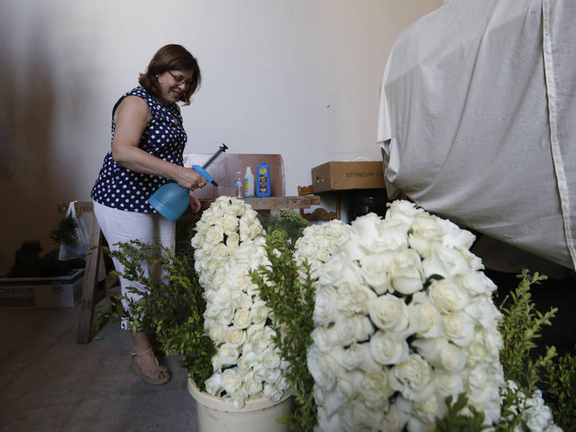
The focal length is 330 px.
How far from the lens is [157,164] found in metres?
1.09

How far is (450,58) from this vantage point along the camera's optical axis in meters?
1.20

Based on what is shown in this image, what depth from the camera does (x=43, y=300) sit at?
212cm

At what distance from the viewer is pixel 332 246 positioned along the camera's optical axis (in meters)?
0.65

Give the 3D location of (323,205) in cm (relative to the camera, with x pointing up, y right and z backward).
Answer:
(9, 30, -280)

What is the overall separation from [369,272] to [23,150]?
291cm

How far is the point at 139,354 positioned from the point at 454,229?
1297mm

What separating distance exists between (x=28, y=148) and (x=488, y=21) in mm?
2851

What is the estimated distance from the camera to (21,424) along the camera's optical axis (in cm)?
109

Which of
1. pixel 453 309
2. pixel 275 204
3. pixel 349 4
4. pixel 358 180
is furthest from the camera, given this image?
pixel 349 4

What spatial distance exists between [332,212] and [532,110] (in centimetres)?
188

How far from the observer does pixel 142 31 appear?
2454mm

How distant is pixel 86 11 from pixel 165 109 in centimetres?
182

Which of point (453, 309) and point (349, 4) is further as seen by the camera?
point (349, 4)

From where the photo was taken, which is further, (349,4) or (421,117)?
(349,4)

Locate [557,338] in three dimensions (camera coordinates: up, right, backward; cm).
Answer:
(-54, 118, -141)

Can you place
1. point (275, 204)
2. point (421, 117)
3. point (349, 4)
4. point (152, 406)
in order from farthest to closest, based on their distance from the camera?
point (349, 4), point (275, 204), point (421, 117), point (152, 406)

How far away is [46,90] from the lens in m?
2.43

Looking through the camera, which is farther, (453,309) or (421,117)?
(421,117)

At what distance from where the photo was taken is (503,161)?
39.9 inches

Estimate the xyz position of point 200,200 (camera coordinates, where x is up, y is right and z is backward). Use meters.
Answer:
(0.07, -0.43, -1.65)

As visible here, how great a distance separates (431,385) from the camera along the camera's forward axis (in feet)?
1.09

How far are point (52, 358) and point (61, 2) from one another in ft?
7.73
